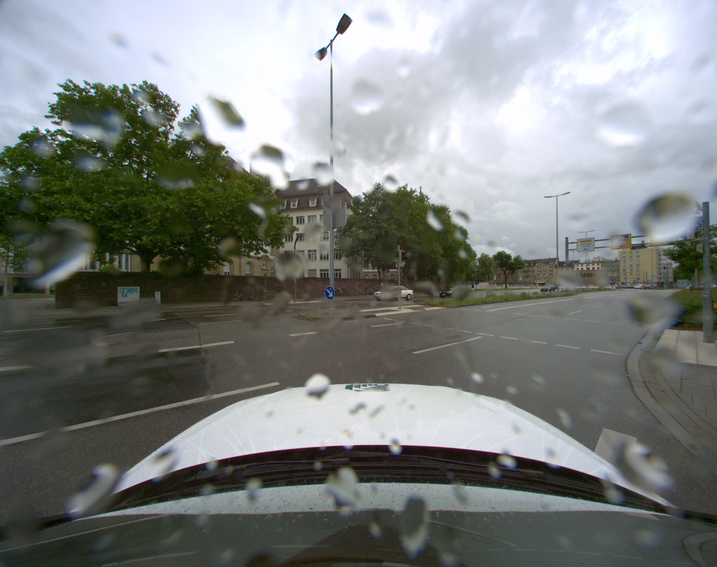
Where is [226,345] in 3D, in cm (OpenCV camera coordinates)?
(-319, 146, 622)

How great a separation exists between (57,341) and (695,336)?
1632 centimetres

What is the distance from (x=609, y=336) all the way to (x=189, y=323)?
1334 cm

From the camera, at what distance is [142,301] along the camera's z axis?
19.2 metres

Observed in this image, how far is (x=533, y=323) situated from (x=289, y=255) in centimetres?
4876

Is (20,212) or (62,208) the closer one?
(62,208)

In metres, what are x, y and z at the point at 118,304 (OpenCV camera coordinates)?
(-16.82, 1.51, 18.39)

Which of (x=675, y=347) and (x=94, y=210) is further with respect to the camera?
(x=94, y=210)

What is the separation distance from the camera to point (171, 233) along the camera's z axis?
16.2 m

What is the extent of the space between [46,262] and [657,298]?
6265 centimetres

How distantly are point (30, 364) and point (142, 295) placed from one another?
18156 mm

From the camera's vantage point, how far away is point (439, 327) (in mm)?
9128

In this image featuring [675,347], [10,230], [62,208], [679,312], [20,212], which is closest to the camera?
[675,347]

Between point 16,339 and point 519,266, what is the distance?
8594 centimetres

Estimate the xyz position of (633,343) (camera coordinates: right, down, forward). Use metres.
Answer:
(6.78, 1.52, 6.74)

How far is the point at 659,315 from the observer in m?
9.67

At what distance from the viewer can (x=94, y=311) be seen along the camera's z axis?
15.3m

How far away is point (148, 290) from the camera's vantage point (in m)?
19.9

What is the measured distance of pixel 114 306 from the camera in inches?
703

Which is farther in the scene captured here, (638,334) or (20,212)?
(20,212)

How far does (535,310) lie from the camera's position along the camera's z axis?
1465cm

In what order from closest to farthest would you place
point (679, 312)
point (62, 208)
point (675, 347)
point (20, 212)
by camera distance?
point (675, 347), point (679, 312), point (62, 208), point (20, 212)

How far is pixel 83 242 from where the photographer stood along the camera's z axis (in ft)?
70.3
